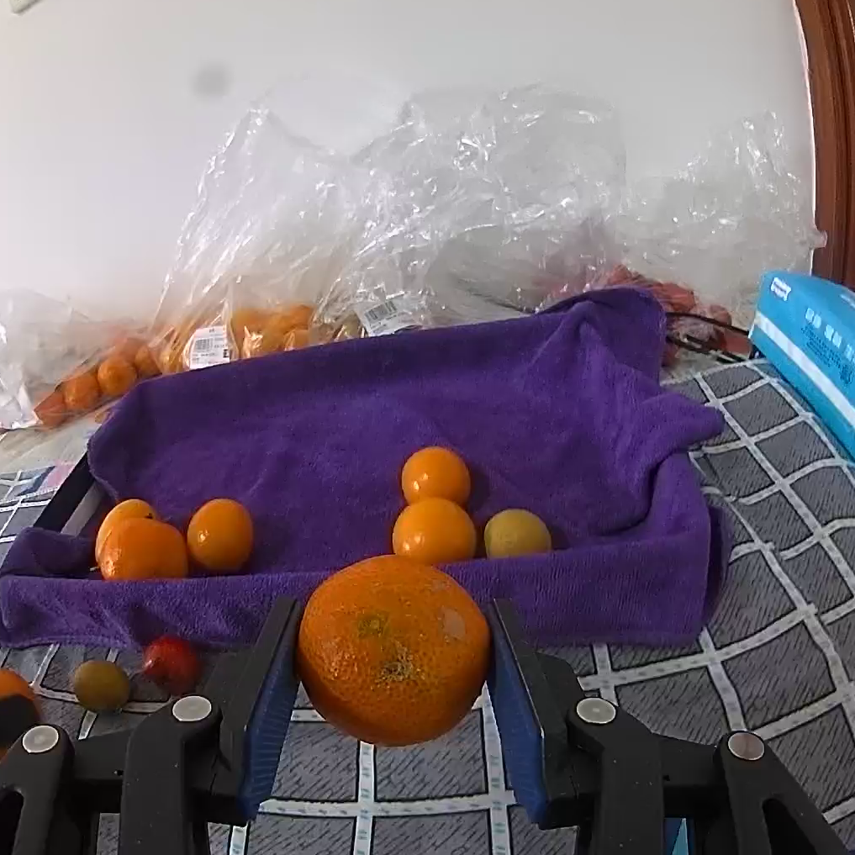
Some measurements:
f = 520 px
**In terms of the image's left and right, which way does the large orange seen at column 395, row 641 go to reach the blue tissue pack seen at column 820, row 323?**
Right.

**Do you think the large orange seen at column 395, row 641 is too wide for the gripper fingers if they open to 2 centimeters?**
Yes.

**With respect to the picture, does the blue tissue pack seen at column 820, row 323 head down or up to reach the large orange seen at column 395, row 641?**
Down.

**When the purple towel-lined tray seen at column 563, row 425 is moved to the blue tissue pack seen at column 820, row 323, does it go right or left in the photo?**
Right.

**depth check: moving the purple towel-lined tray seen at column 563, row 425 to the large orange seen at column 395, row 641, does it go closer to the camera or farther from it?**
Closer.

